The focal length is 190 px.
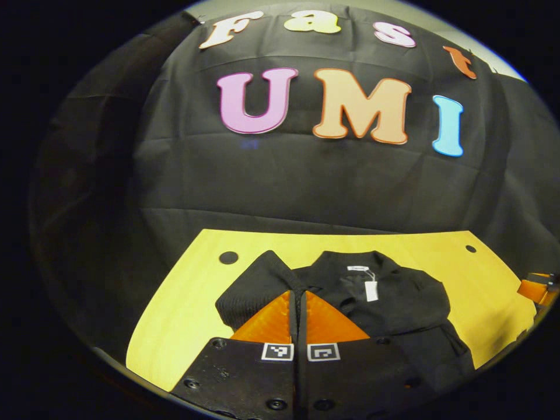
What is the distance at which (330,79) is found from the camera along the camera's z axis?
1.436ft

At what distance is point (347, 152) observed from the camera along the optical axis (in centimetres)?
53.8

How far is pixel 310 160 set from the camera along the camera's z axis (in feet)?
1.882

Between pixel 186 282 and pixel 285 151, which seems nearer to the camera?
pixel 186 282

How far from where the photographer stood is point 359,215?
62.8 cm

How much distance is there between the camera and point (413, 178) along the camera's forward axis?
0.519 m

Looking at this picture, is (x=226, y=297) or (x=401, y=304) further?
(x=401, y=304)

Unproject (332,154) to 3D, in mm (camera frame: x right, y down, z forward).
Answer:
(166, -205, 551)

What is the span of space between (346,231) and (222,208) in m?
0.493

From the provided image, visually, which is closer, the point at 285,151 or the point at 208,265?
the point at 208,265

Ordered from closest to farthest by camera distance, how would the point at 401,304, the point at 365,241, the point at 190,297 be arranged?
the point at 401,304 < the point at 190,297 < the point at 365,241

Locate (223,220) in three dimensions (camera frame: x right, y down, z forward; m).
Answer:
(-0.231, 0.046, 0.727)

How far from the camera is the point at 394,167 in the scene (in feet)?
1.716

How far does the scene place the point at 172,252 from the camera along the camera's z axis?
0.838 metres

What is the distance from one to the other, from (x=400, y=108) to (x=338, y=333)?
0.683m

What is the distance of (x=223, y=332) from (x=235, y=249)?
26.0cm

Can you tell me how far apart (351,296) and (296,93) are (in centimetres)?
65.3

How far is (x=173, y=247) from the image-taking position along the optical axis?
828mm

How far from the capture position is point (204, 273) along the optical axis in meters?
0.372

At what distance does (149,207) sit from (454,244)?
1.319 meters

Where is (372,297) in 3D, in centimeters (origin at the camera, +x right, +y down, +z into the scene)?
(16.8, 18.7, 27.7)

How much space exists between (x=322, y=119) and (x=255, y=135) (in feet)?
0.743

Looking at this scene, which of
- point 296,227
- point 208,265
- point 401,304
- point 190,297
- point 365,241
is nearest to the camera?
point 401,304
